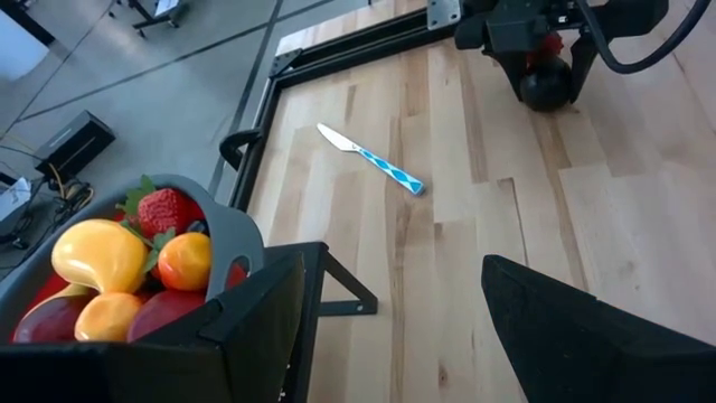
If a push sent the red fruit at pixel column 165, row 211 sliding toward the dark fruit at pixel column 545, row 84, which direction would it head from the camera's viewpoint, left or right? Right
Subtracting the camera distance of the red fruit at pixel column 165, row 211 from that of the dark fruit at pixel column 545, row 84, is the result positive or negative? Positive
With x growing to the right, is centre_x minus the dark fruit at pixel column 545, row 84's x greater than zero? No
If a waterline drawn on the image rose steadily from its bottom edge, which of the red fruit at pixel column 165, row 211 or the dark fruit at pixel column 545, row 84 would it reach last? The dark fruit
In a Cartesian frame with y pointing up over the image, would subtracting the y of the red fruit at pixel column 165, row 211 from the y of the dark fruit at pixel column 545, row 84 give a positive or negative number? Positive
